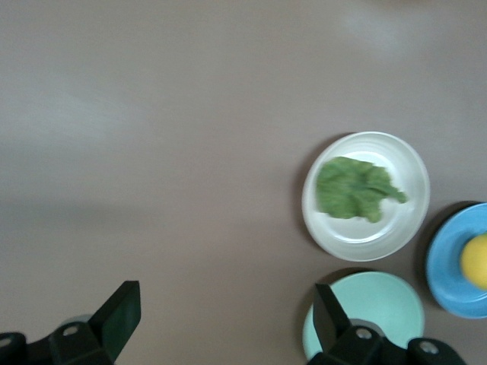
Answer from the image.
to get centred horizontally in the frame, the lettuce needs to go left.
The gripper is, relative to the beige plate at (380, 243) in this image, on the left.
